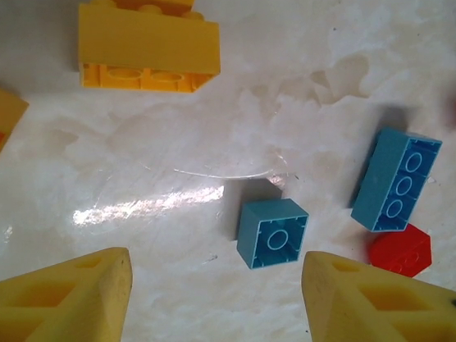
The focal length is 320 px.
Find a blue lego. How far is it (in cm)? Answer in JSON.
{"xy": [402, 161], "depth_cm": 19.5}
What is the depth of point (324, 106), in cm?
18.4
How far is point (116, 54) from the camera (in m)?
0.103
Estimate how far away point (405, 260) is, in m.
0.232
